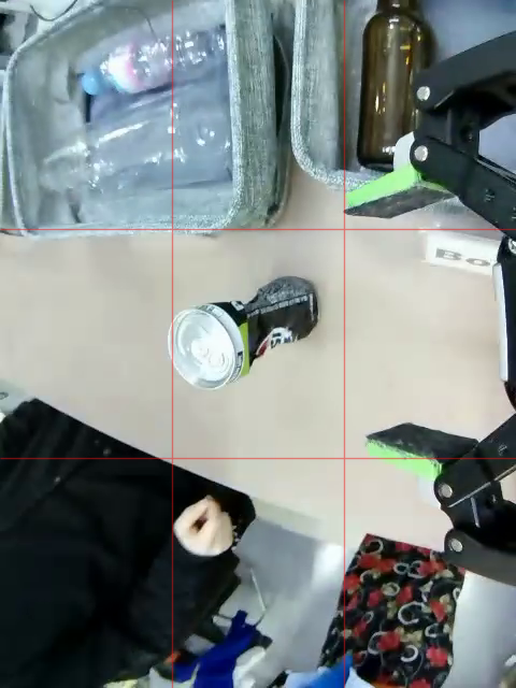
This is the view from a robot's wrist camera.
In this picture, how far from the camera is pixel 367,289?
Approximately 31 centimeters
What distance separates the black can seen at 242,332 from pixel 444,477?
Approximately 16 centimeters
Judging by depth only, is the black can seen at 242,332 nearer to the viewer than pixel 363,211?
No
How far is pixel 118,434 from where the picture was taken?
Approximately 54 centimeters
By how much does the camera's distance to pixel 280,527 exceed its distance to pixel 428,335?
Approximately 134 centimeters
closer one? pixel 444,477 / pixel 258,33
Pixel 444,477
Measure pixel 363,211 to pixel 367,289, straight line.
Approximately 18 centimeters
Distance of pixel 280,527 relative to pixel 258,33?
Approximately 177 centimeters
